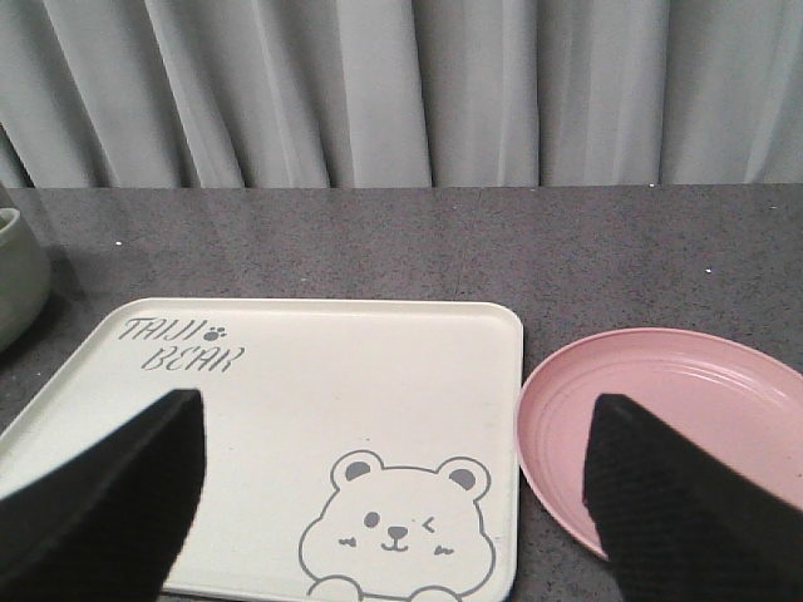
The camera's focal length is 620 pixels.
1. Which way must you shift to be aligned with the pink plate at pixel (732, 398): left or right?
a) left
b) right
b
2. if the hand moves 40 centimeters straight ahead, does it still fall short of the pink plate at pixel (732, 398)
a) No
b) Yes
a
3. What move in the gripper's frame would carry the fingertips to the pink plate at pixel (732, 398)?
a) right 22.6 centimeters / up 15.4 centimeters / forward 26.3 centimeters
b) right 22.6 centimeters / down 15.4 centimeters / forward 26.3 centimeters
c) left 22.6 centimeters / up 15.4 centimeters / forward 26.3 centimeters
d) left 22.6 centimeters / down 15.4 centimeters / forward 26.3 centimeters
b
